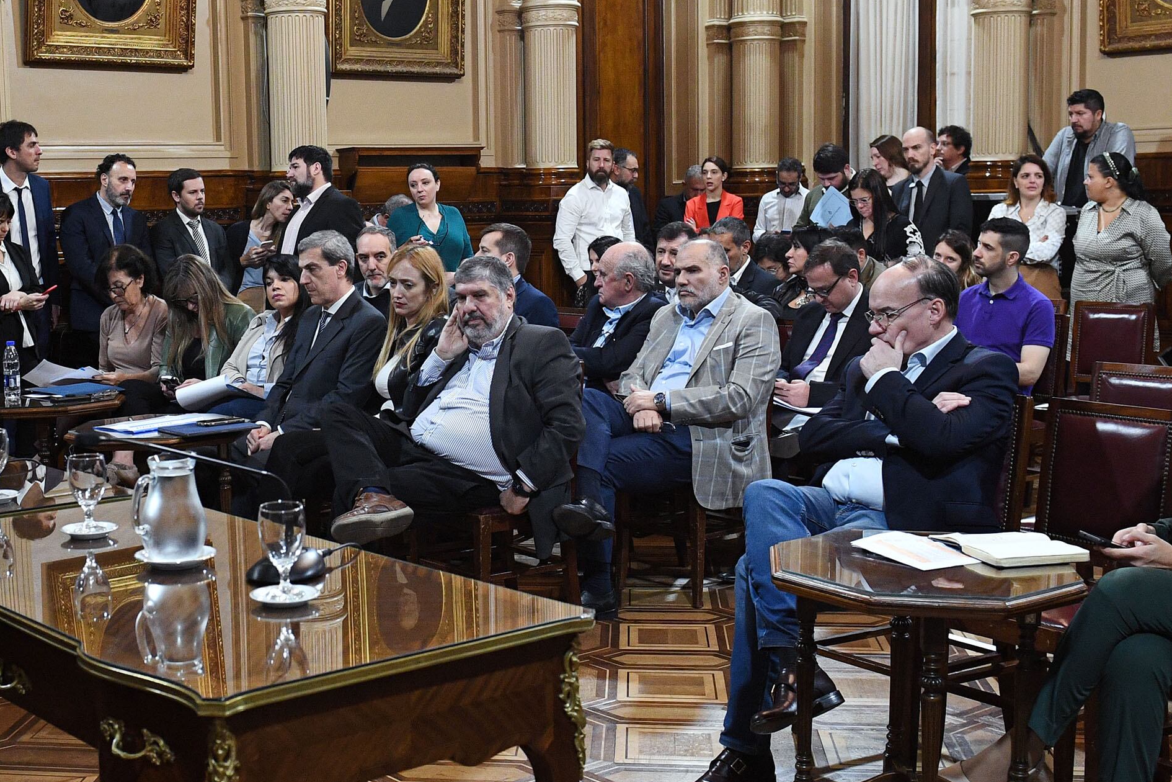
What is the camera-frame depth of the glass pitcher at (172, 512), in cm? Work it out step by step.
Edge pixels: (154, 456), (179, 566)
True span parallel to the image plane: about 21.0 cm
Span in pixels = sqrt((179 - 154)^2 + (566 - 456)^2) = 113 px
Focal length: about 1570 px
Distance from the camera = focal length * true span / span in pixels = 1570 * 21.0 / 113 = 291.8 cm
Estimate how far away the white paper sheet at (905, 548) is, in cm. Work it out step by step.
Edge pixels: (852, 544), (974, 559)
True span parallel to the image plane: about 25.5 cm
Span in pixels = sqrt((974 - 852)^2 + (559 - 544)^2) = 123 px
Distance from the camera = focal length * true span / span in pixels = 1570 * 25.5 / 123 = 325.5 cm
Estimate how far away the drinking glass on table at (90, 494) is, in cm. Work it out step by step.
Edge pixels: (94, 452), (89, 539)
True span parallel to the image plane: about 18.5 cm
Span in pixels = sqrt((94 - 89)^2 + (539 - 452)^2) = 87 px
Distance from the camera = focal length * true span / span in pixels = 1570 * 18.5 / 87 = 333.9 cm
